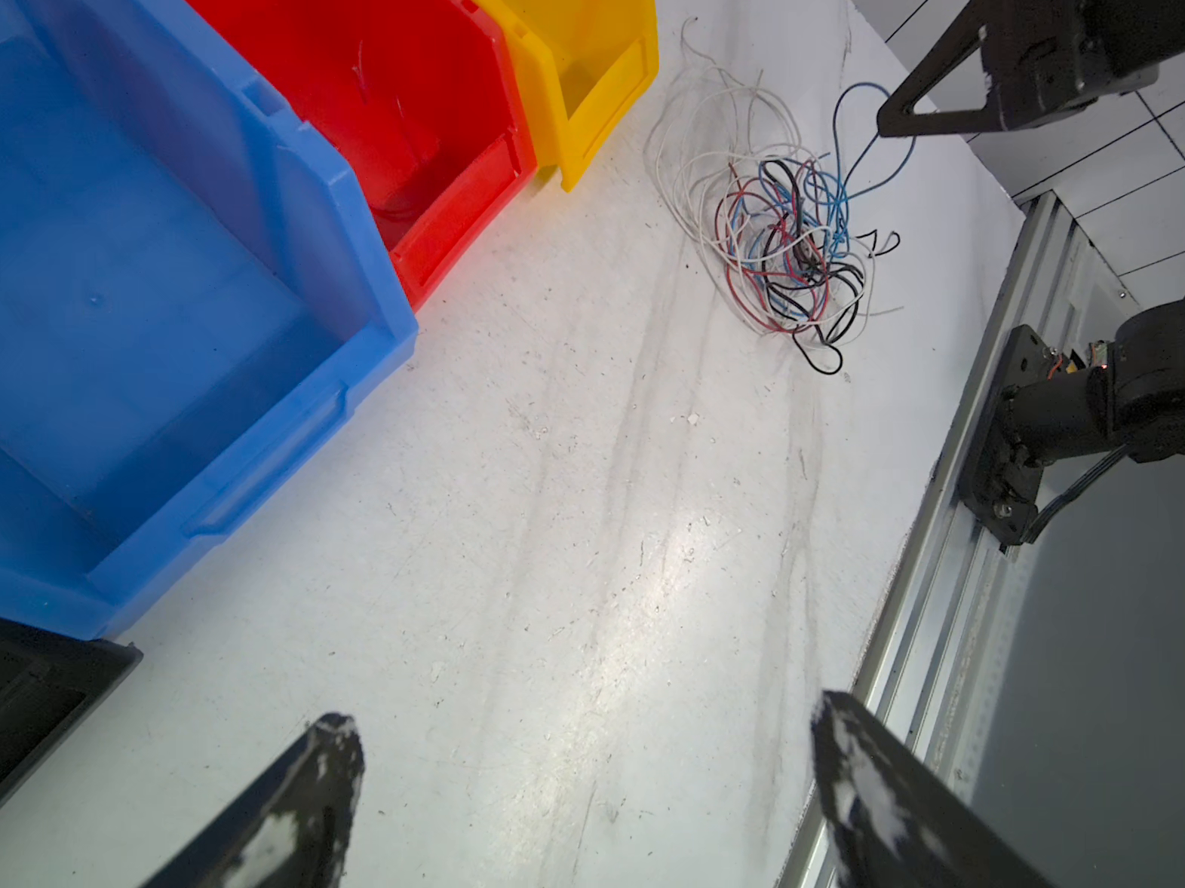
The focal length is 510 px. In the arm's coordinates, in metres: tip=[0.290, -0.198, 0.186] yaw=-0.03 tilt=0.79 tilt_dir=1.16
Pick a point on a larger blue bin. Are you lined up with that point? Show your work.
Larger blue bin: pixel (111, 312)
Spot straight below the gripper: (435, 639)
Error right in the picture ≈ -0.148 m
Error up in the picture ≈ 0.134 m
Picture right, in the arm's axes = (cos(yaw), sin(yaw)) = (cos(-0.03), sin(-0.03)) = (1.000, -0.030)
Picture up, in the arm's axes = (-sin(yaw), cos(yaw)) = (0.030, 1.000)
Move = error right · picture right + error up · picture up = -0.148 · (1.000, -0.030) + 0.134 · (0.030, 1.000) = (-0.144, 0.138) m
New position = tip + move = (0.290, -0.198) + (-0.144, 0.138) = (0.146, -0.060) m
Length of the move = √((-0.144)² + 0.138²) = 0.199 m
Lined up (within 0.02 m)? 0.199 ≥ 0.02, so no
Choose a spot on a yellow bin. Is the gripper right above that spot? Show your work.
Yellow bin: pixel (578, 32)
Spot straight below the gripper: (435, 639)
Error right in the picture ≈ 0.067 m
Error up in the picture ≈ 0.344 m
Picture right, in the arm's axes = (cos(yaw), sin(yaw)) = (cos(-0.03), sin(-0.03)) = (1.000, -0.030)
Picture up, in the arm's axes = (-sin(yaw), cos(yaw)) = (0.030, 1.000)
Move = error right · picture right + error up · picture up = 0.067 · (1.000, -0.030) + 0.344 · (0.030, 1.000) = (0.077, 0.342) m
New position = tip + move = (0.290, -0.198) + (0.077, 0.342) = (0.367, 0.144) m
Length of the move = √(0.077² + 0.342²) = 0.351 m
Lined up (within 0.02 m)? 0.351 ≥ 0.02, so no
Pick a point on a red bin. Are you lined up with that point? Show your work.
Red bin: pixel (388, 64)
Spot straight below the gripper: (435, 639)
Error right in the picture ≈ -0.044 m
Error up in the picture ≈ 0.278 m
Picture right, in the arm's axes = (cos(yaw), sin(yaw)) = (cos(-0.03), sin(-0.03)) = (1.000, -0.030)
Picture up, in the arm's axes = (-sin(yaw), cos(yaw)) = (0.030, 1.000)
Move = error right · picture right + error up · picture up = -0.044 · (1.000, -0.030) + 0.278 · (0.030, 1.000) = (-0.036, 0.279) m
New position = tip + move = (0.290, -0.198) + (-0.036, 0.279) = (0.254, 0.081) m
Length of the move = √((-0.036)² + 0.279²) = 0.281 m
Lined up (within 0.02 m)? 0.281 ≥ 0.02, so no
